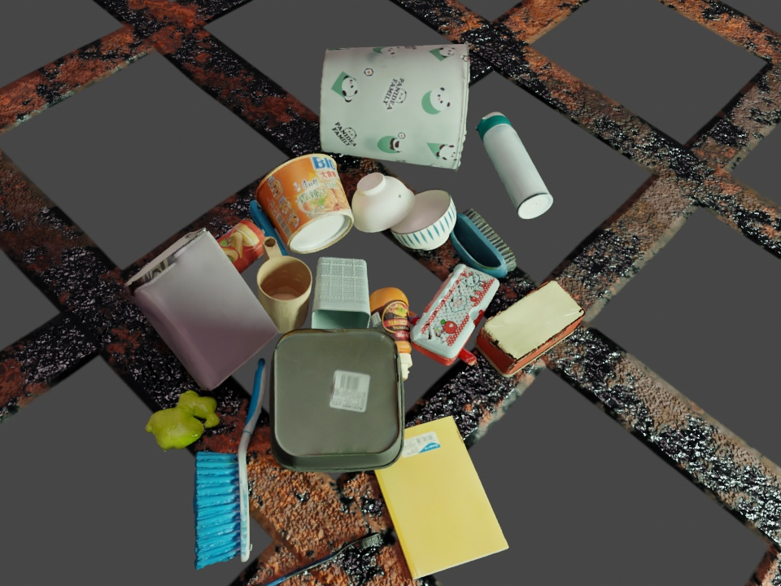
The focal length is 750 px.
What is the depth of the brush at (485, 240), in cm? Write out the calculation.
Opposite edges: (456, 216), (507, 274)
Real span across the line of sight: about 13.3 cm
Span in the image = sqrt((507 - 456)^2 + (274 - 216)^2) = 77 px
Depth = focal length * real span / span in the image = 750 * 13.3 / 77 = 129.5 cm
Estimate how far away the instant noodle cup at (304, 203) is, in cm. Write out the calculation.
Opposite edges: (285, 162), (332, 244)
Real span across the line of sight: about 16.0 cm
Span in the image = sqrt((332 - 285)^2 + (244 - 162)^2) = 95 px
Depth = focal length * real span / span in the image = 750 * 16.0 / 95 = 126.3 cm
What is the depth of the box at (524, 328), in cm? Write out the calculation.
Opposite edges: (485, 357), (571, 296)
Real span across the line of sight: about 17.0 cm
Span in the image = sqrt((571 - 485)^2 + (357 - 296)^2) = 105 px
Depth = focal length * real span / span in the image = 750 * 17.0 / 105 = 121.4 cm
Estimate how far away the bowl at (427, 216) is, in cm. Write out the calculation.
Opposite edges: (447, 192), (406, 247)
Real span across the line of sight: about 11.9 cm
Span in the image = sqrt((447 - 406)^2 + (247 - 192)^2) = 69 px
Depth = focal length * real span / span in the image = 750 * 11.9 / 69 = 129.3 cm
